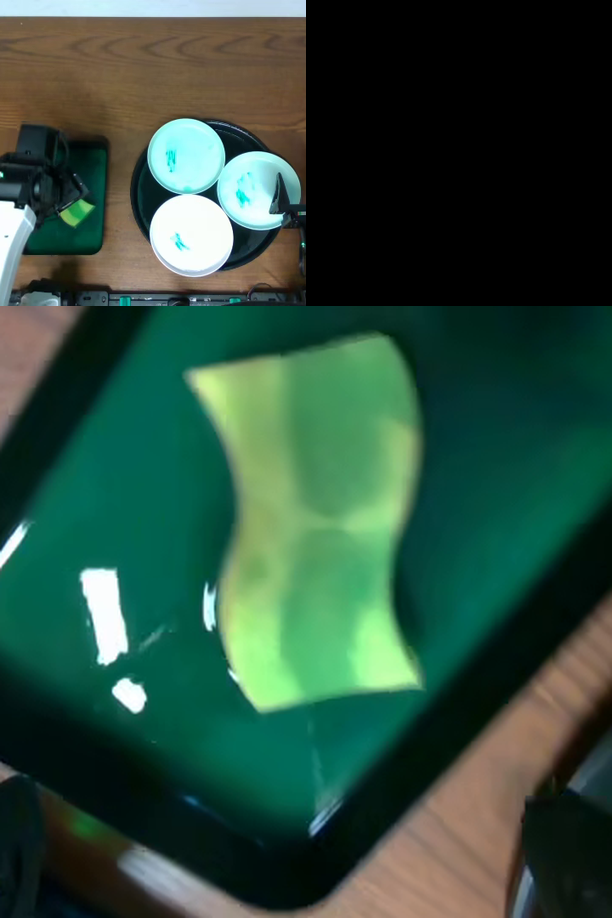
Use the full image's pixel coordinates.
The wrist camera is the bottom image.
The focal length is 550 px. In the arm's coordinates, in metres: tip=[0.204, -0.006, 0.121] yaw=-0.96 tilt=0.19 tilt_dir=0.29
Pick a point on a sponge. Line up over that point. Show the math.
Sponge: pixel (314, 518)
Going straight down, the gripper lands at: (264, 624)
Offset right in the picture ≈ 0.017 m
Offset up in the picture ≈ 0.038 m
Picture right, in the arm's axes = (cos(yaw), sin(yaw)) = (cos(-0.96), sin(-0.96)) = (0.574, -0.819)
Picture up, in the arm's axes = (-sin(yaw), cos(yaw)) = (0.819, 0.574)
Move = offset right × picture right + offset up × picture up = 0.017 × (0.574, -0.819) + 0.038 × (0.819, 0.574) = (0.041, 0.008) m
New position = tip + move = (0.204, -0.006) + (0.041, 0.008) = (0.245, 0.002) m
Length of the move = √(0.041² + 0.008²) = 0.042 m
Lined up already (within 0.02 m)? 0.042 ≥ 0.02, so no
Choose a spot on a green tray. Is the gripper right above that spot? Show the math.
Green tray: pixel (535, 510)
Going straight down, the gripper lands at: (264, 624)
Offset right in the picture ≈ 0.107 m
Offset up in the picture ≈ 0.039 m
Picture right, in the arm's axes = (cos(yaw), sin(yaw)) = (cos(-0.96), sin(-0.96)) = (0.574, -0.819)
Picture up, in the arm's axes = (-sin(yaw), cos(yaw)) = (0.819, 0.574)
Move = offset right × picture right + offset up × picture up = 0.107 × (0.574, -0.819) + 0.039 × (0.819, 0.574) = (0.093, -0.065) m
New position = tip + move = (0.204, -0.006) + (0.093, -0.065) = (0.297, -0.071) m
Length of the move = √(0.093² + (-0.065)²) = 0.113 m
Lined up (within 0.02 m)? 0.113 ≥ 0.02, so no
